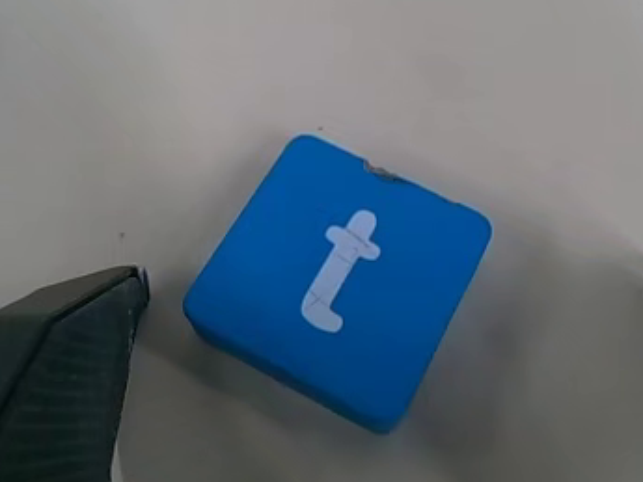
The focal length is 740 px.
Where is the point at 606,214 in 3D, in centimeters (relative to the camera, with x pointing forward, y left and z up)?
(10.8, -4.3, 0.4)

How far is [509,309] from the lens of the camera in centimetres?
10.4

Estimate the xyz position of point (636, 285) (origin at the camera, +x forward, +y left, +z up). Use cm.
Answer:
(10.4, -4.6, -0.6)

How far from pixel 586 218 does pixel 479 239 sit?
0.076 feet

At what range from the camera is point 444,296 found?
9.2 cm

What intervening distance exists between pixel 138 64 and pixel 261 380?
56 mm

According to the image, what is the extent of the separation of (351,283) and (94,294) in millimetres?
31

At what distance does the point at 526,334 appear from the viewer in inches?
4.01

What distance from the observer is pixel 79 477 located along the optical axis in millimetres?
78

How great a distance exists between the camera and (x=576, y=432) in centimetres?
9.5

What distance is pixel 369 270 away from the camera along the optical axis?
9.4 cm

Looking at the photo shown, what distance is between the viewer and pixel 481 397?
9.8 centimetres

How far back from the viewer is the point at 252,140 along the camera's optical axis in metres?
0.115

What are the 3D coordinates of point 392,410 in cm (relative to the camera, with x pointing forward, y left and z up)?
(8.5, -0.8, -2.0)

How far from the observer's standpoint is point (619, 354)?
10.0 cm

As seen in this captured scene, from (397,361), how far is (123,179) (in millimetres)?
51

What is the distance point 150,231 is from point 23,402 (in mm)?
45

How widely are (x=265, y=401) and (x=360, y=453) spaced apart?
0.57 inches
